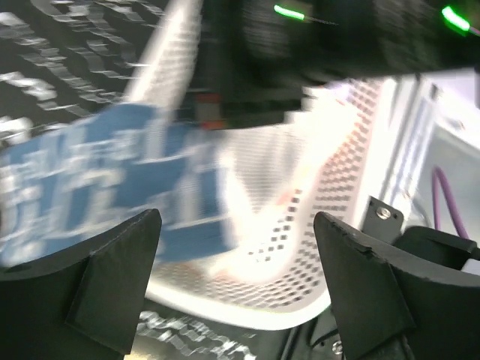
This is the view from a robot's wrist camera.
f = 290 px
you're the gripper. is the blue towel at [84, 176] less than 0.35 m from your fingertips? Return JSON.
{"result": true}

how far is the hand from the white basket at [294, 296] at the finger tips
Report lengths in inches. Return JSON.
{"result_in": 6.4}

